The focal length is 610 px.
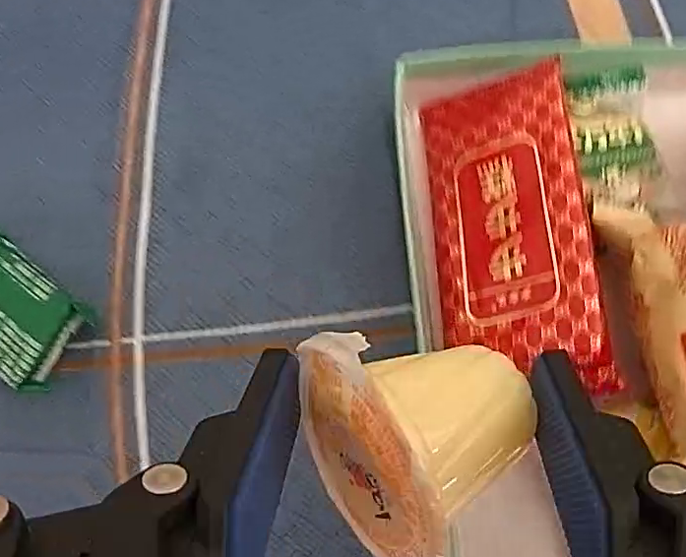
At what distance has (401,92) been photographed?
0.662 feet

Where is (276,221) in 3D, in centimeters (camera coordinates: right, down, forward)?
(-2.5, -2.1, 22.5)

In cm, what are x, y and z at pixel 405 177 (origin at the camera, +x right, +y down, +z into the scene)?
(2.0, -3.2, 19.2)

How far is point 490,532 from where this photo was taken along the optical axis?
0.593 feet

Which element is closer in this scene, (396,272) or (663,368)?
(663,368)

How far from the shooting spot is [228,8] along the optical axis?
25.9 cm

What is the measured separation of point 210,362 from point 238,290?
2.8 centimetres

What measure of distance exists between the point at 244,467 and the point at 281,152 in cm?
17.0

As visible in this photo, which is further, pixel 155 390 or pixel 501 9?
pixel 501 9

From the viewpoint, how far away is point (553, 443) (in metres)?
0.10

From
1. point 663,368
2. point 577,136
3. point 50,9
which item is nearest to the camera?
point 663,368

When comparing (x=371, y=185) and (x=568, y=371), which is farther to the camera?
(x=371, y=185)

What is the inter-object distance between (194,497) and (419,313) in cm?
11.3

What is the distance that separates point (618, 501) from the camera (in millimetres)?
71

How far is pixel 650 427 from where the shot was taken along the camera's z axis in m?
0.15

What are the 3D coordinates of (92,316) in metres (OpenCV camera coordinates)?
(-0.097, 0.016, 0.221)

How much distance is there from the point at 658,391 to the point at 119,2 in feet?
0.95

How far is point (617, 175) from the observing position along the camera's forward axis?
192mm

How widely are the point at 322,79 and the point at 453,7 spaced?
6.9 centimetres

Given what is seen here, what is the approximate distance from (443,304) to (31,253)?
0.557 feet

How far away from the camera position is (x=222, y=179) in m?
0.23

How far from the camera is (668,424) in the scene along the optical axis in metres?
0.14

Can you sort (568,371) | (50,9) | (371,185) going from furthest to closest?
(50,9), (371,185), (568,371)
